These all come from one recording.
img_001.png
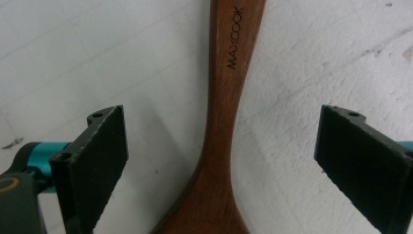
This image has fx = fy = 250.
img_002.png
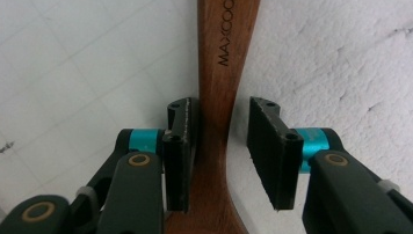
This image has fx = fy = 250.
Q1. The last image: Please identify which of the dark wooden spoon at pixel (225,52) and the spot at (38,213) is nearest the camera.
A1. The spot at (38,213)

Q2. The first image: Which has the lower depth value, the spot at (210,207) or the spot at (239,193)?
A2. The spot at (210,207)

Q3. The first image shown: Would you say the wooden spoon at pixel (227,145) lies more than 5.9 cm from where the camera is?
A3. Yes

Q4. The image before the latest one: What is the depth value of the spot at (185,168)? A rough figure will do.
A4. Approx. 12 cm

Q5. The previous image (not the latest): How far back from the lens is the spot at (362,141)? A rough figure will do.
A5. Approx. 7 cm

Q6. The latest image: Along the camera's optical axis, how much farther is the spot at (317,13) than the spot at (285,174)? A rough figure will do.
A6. Approx. 3 cm

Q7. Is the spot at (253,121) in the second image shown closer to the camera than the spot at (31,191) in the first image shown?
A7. No

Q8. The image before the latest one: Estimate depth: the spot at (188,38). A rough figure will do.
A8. Approx. 11 cm

